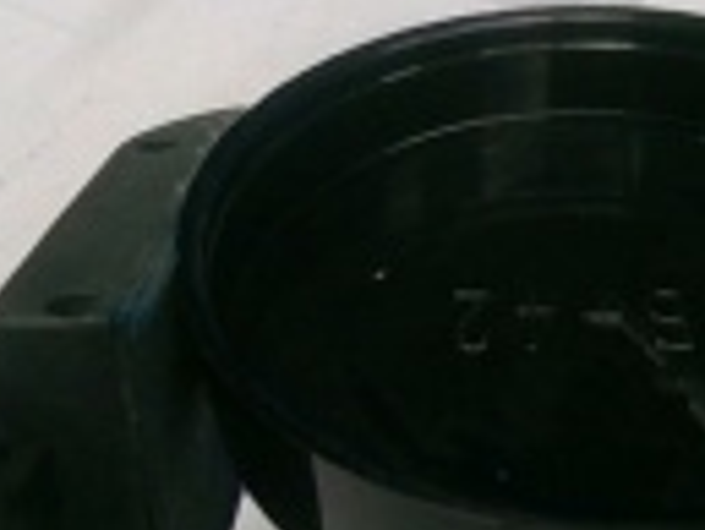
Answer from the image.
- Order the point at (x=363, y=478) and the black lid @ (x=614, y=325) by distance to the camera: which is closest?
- The point at (x=363, y=478)
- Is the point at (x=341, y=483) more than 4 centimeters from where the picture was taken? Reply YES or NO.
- YES
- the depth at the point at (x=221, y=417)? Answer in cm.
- 8.9 centimeters
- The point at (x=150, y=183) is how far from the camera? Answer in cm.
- 10.1 centimeters
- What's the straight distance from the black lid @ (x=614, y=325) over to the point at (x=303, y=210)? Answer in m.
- 0.030 meters
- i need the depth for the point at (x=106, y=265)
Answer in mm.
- 87 millimeters
